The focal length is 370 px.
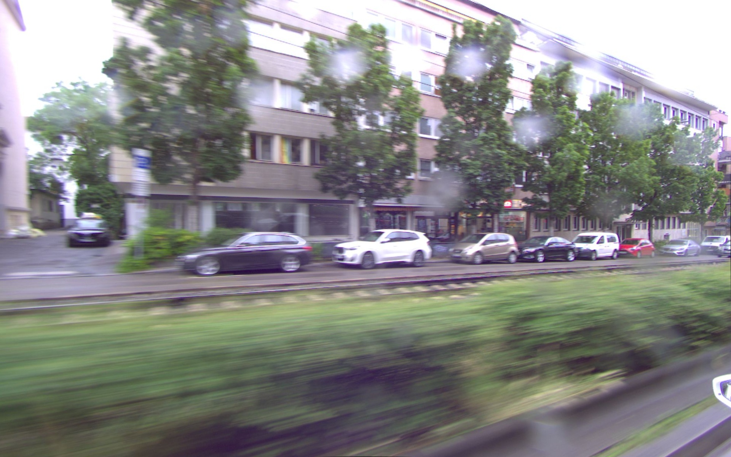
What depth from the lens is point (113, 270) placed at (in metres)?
12.7

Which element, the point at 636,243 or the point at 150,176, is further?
the point at 636,243

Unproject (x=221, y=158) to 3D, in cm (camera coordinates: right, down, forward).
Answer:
(-540, -257, 1382)

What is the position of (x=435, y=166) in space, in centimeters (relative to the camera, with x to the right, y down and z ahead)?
(397, -365, 2201)

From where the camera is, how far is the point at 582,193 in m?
30.2

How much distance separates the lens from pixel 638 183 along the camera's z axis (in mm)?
28957

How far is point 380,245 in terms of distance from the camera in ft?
51.8

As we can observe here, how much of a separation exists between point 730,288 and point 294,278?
9547mm

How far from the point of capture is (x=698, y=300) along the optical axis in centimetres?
427

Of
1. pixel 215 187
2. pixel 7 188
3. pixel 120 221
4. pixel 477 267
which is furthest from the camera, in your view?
pixel 120 221

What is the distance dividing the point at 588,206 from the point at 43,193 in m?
49.6

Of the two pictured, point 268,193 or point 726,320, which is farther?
point 268,193

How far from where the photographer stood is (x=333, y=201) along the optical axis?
22.6 m

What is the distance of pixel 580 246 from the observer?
953 inches

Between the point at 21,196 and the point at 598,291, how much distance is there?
109 ft

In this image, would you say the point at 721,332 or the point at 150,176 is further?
the point at 150,176

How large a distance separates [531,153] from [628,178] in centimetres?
691

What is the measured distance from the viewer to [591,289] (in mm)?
3584

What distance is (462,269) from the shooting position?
14940 millimetres

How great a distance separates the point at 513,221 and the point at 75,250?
29891 millimetres

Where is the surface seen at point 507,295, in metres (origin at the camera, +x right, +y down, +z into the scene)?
(1.29, 0.57, 3.48)

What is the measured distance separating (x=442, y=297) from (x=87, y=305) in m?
7.10

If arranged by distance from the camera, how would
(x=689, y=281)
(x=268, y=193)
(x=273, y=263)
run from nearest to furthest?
(x=689, y=281) → (x=273, y=263) → (x=268, y=193)
